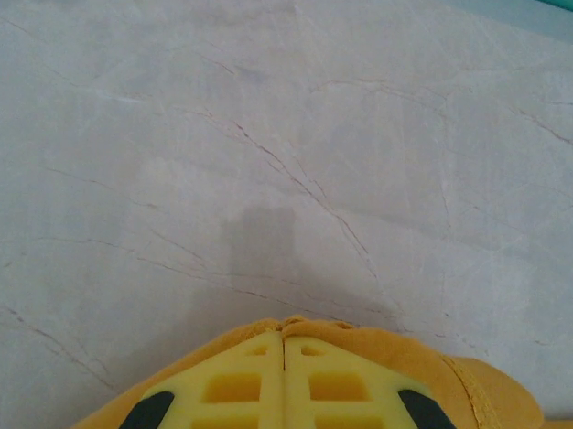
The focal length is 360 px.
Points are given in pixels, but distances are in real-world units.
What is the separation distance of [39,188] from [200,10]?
0.10 m

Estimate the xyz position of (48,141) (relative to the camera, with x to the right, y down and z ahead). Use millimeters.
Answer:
(-96, -30, 143)

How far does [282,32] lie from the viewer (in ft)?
0.50

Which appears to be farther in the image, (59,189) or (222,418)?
(59,189)

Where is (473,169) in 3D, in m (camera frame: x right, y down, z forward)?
(0.081, -0.019, 0.156)

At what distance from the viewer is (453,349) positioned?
151mm

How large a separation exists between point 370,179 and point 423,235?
3.3 cm

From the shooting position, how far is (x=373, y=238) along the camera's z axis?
0.495ft

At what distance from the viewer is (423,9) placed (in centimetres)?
15.8

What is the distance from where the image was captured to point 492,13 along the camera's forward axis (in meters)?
0.16

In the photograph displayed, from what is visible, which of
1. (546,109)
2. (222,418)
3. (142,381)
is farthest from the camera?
(546,109)

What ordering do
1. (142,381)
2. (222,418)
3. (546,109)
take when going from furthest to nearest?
(546,109) > (142,381) > (222,418)

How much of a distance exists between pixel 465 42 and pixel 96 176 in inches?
6.61

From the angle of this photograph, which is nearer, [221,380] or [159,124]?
[221,380]

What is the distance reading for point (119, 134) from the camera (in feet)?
0.48

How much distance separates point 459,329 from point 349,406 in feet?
0.36

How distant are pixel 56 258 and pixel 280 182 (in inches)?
3.73

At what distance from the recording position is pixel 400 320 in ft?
0.49

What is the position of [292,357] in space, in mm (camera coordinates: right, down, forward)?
(1, 30, 76)

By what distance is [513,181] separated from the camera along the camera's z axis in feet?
0.52

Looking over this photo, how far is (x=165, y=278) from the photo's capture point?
14.4 cm

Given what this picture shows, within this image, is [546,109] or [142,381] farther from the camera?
[546,109]

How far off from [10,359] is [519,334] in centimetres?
20.9
